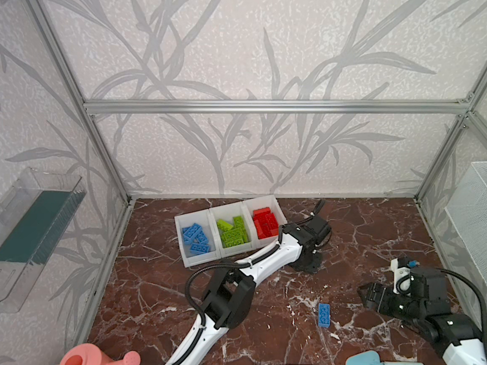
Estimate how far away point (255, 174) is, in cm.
119.6
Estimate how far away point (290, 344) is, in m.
0.869
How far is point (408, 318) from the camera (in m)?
0.664
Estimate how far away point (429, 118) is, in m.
1.023
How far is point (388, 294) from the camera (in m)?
0.719
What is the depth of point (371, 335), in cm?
88.5
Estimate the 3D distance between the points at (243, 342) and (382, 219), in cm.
68.6
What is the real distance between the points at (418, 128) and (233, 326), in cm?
89.7
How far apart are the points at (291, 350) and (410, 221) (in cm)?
66.3
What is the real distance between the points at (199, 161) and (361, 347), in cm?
81.8
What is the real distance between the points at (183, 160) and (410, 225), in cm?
87.2
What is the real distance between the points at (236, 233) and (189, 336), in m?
0.465
